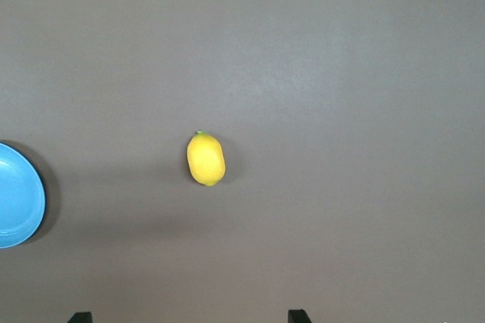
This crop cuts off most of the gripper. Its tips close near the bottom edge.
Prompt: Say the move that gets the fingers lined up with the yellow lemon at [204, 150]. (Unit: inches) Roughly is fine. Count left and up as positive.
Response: [0, 3]

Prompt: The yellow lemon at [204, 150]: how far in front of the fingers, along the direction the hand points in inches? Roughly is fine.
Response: 15

